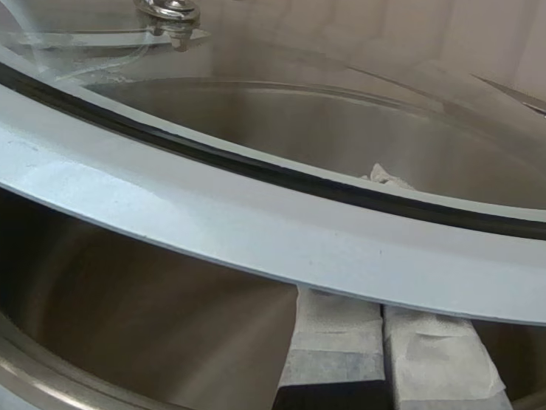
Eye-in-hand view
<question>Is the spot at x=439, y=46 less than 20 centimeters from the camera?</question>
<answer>no</answer>
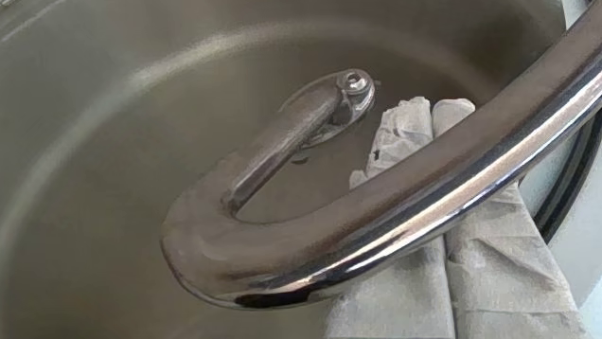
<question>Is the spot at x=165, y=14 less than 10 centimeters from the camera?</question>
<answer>no</answer>
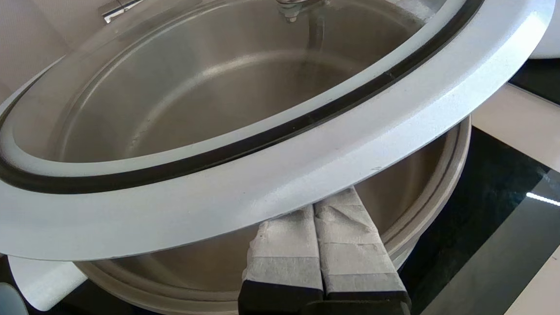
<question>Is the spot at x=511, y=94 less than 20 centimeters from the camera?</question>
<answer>no</answer>
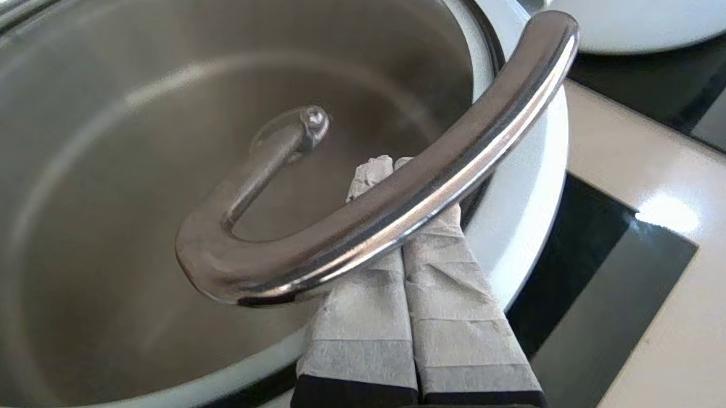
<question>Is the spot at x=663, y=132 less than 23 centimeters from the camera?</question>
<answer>no</answer>
